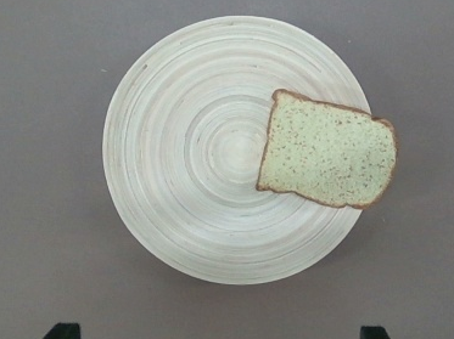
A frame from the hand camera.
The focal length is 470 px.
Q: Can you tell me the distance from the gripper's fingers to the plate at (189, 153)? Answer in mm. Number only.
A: 392
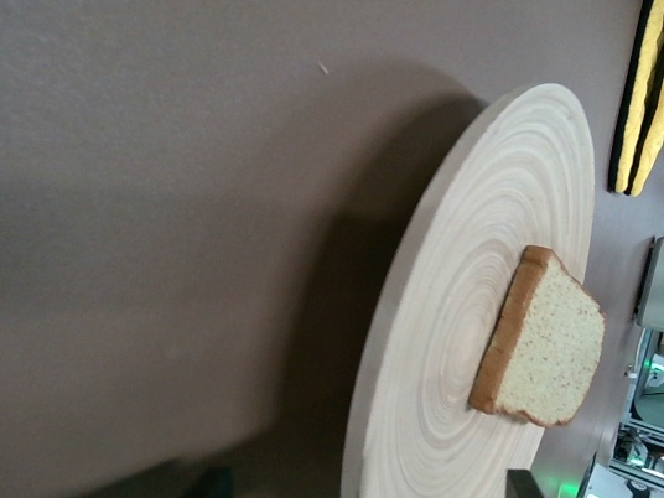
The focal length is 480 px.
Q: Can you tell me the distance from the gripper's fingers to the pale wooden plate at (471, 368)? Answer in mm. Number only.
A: 143
